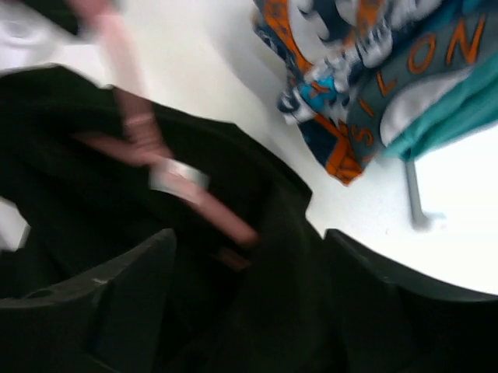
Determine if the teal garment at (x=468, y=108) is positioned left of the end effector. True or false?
false

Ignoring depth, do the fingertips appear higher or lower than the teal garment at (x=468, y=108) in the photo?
The fingertips are lower in the photo.

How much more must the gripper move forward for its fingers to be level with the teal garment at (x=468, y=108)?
It's 5.8 inches.

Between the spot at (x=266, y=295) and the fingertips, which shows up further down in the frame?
The spot at (x=266, y=295) is further down in the frame.

